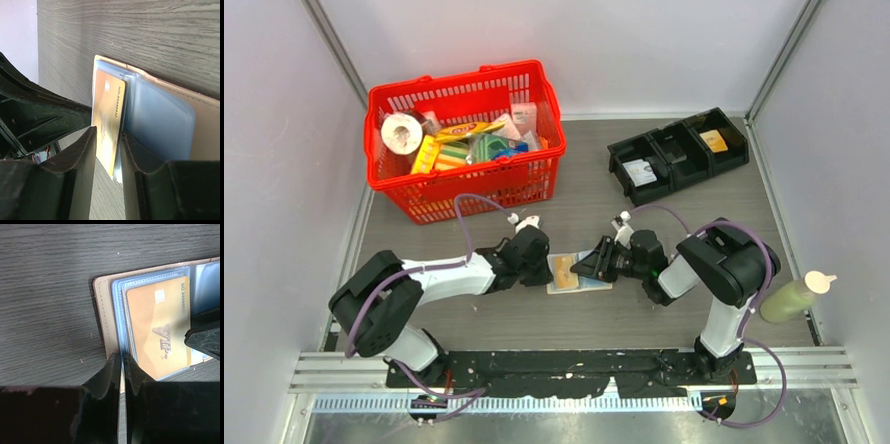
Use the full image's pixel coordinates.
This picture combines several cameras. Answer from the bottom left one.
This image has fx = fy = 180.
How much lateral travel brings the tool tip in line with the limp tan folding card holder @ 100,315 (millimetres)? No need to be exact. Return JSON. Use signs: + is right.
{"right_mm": -15}
